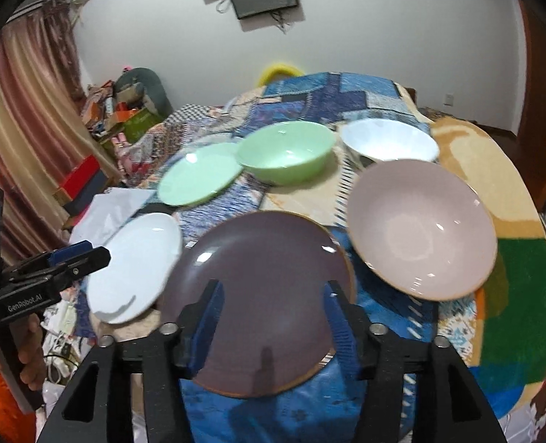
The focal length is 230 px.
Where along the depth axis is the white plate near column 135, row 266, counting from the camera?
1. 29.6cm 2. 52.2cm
1.
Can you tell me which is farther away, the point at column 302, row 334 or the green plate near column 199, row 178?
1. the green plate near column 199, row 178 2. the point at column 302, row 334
1.
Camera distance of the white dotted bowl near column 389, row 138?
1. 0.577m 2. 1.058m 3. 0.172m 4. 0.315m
4.
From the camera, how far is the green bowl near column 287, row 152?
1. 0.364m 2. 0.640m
1.
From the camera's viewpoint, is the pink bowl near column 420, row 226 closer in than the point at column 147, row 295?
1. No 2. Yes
2.
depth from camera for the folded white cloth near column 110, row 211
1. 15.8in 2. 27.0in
2.
